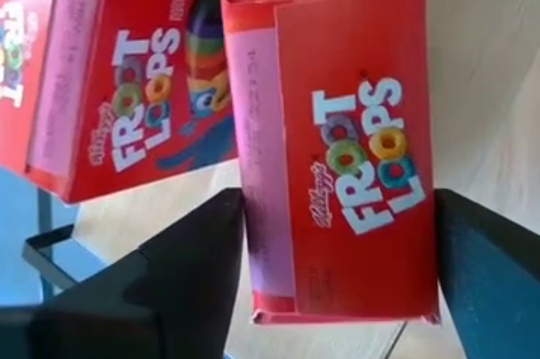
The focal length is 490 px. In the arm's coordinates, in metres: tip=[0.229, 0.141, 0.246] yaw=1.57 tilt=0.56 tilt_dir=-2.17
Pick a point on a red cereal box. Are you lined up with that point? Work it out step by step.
Red cereal box: pixel (340, 192)
Going straight down, the gripper lands at: (344, 213)
Gap right in the picture ≈ 0.004 m
Gap up in the picture ≈ 0.007 m
Picture right, in the arm's axes = (cos(yaw), sin(yaw)) = (cos(1.57), sin(1.57)) = (0.001, 1.000)
Picture up, in the arm's axes = (-sin(yaw), cos(yaw)) = (-1.000, 0.001)
Move = gap right × picture right + gap up × picture up = 0.004 × (0.001, 1.000) + 0.007 × (-1.000, 0.001) = (-0.007, 0.004) m
Goal = tip + move = (0.229, 0.141) + (-0.007, 0.004) = (0.222, 0.145) m
Length of the move = √((-0.007)² + 0.004²) = 0.008 m
Lined up (within 0.02 m)? 0.008 < 0.02, so yes
